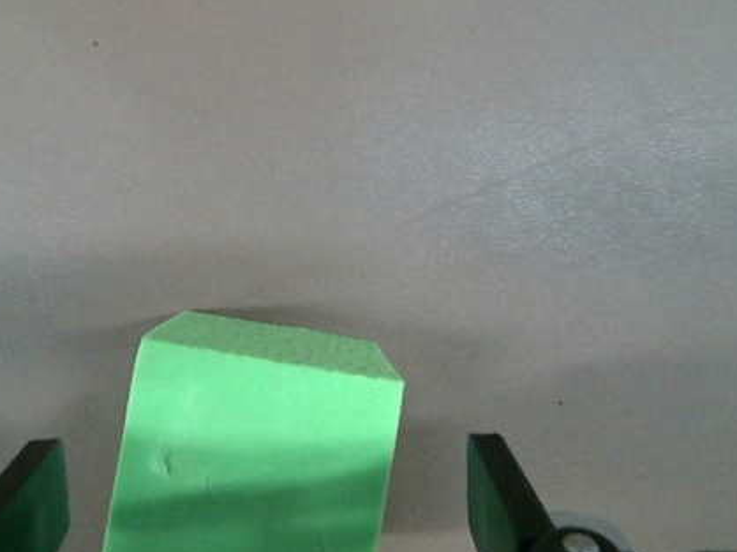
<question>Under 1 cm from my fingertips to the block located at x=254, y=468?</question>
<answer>No</answer>
